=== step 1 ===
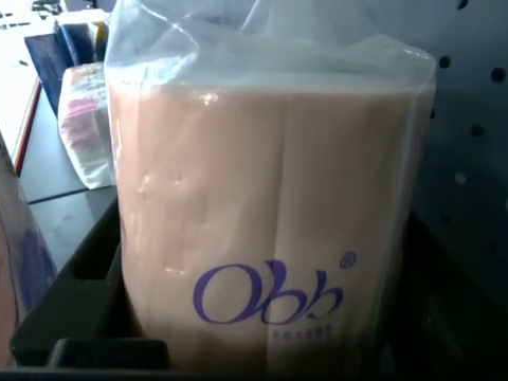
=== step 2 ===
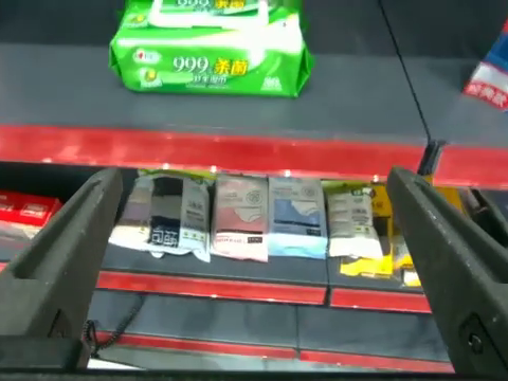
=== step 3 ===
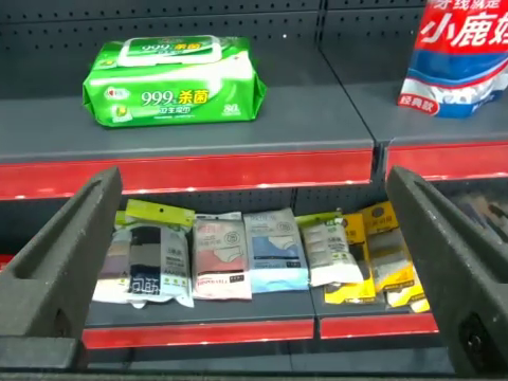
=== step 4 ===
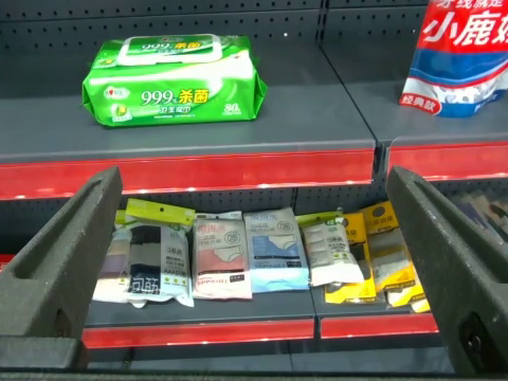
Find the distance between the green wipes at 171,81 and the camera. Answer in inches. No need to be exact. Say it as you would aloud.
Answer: Fifteen inches.
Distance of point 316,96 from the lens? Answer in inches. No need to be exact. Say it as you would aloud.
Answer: Eighteen inches.
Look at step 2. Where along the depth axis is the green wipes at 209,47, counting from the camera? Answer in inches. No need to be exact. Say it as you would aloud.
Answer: Thirteen inches.
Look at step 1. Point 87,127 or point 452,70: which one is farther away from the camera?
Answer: Point 87,127.
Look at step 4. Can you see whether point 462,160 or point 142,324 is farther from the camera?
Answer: Point 142,324.
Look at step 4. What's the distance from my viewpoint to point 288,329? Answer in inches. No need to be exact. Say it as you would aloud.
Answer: Twenty-eight inches.
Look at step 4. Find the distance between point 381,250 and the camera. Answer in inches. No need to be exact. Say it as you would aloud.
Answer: Thirty-one inches.
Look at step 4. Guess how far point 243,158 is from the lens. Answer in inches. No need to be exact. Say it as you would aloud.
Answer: Fifteen inches.
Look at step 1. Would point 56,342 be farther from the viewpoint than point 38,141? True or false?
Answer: False.
